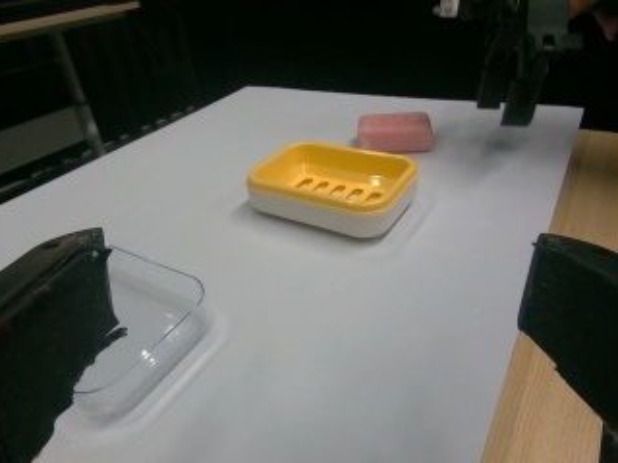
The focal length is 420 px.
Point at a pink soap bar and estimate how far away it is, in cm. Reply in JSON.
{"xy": [396, 132], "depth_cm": 43.7}
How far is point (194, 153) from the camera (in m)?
0.523
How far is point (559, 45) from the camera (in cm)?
32.5
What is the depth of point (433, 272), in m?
0.288
